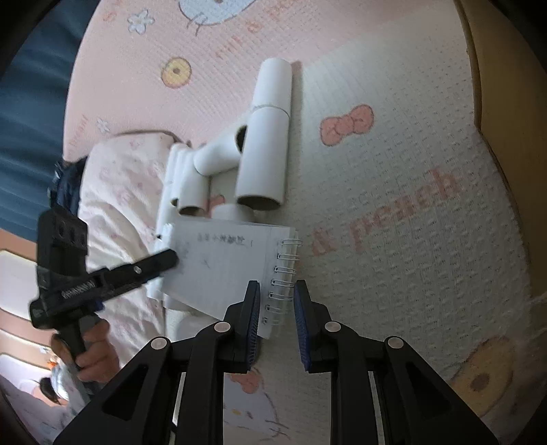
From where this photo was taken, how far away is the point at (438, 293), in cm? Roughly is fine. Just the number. 9
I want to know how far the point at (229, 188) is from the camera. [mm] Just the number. 258
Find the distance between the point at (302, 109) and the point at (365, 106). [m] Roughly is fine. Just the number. 0.08
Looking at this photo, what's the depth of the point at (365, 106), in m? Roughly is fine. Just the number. 0.15
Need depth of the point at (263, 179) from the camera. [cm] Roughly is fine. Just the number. 18
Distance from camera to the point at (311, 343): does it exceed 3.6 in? No
